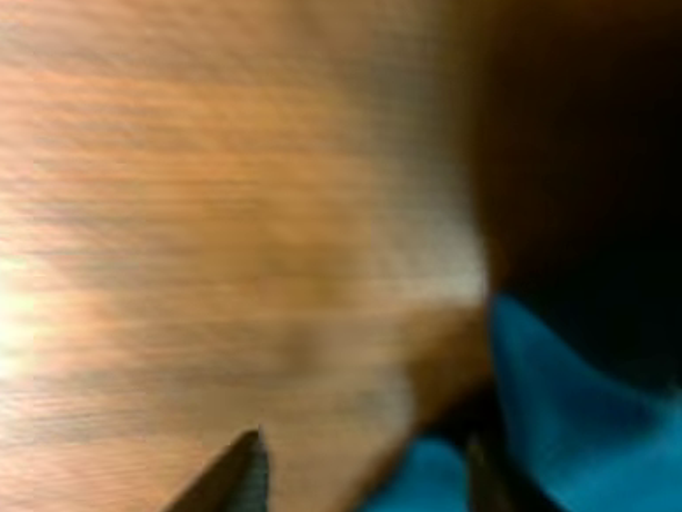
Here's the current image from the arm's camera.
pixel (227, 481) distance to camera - 7.5 centimeters
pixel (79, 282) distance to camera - 9.1 centimeters
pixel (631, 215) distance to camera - 11.2 centimeters
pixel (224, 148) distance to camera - 8.7 centimeters
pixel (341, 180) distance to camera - 9.3 centimeters
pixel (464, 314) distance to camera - 11.4 centimeters
